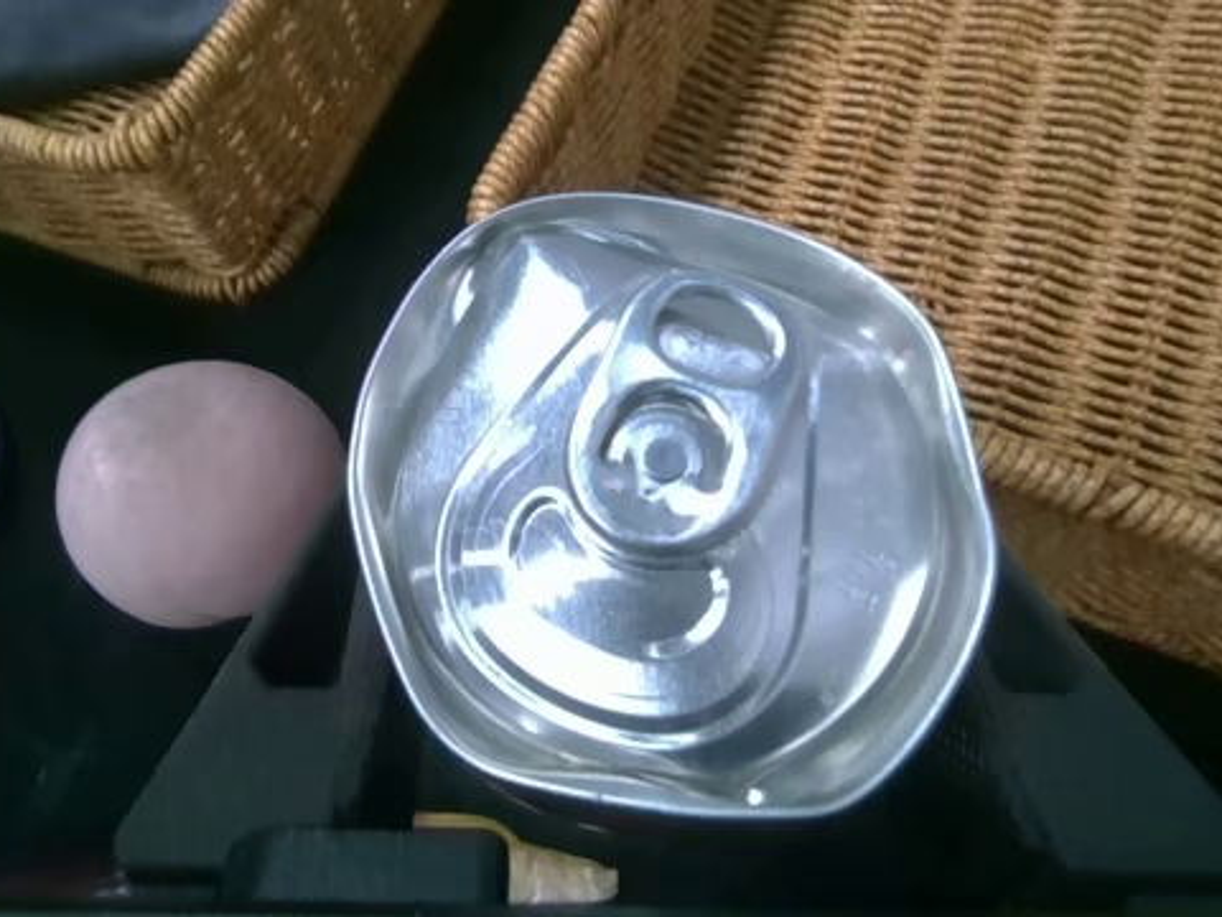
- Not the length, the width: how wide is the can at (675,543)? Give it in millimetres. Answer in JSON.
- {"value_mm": 71}
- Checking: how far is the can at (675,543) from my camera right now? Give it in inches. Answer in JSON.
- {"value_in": 3.4}
